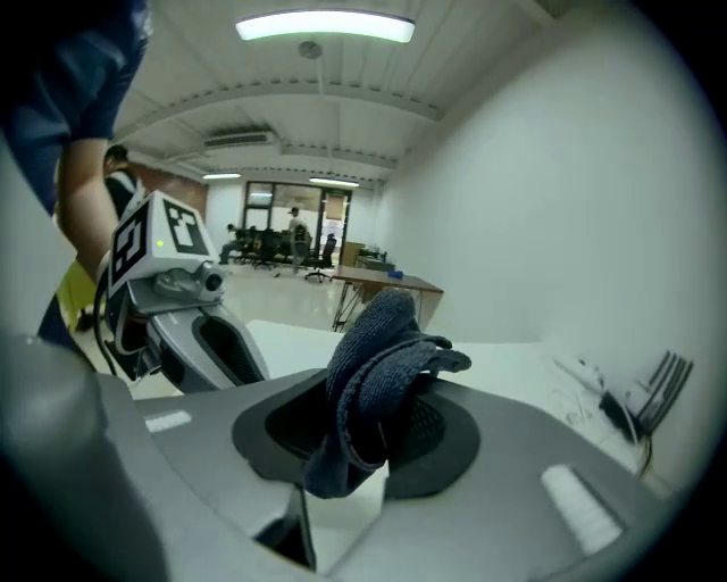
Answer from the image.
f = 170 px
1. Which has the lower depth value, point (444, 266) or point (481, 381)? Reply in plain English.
Depth-wise, of point (444, 266) and point (481, 381), the nearer is point (481, 381).
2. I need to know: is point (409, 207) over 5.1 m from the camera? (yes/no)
no
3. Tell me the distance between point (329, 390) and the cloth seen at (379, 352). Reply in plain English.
In the real scene, point (329, 390) and the cloth seen at (379, 352) are separated by 0.03 m, point to point.
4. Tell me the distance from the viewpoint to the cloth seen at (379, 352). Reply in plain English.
The cloth seen at (379, 352) appears at a camera distance of 0.09 m.
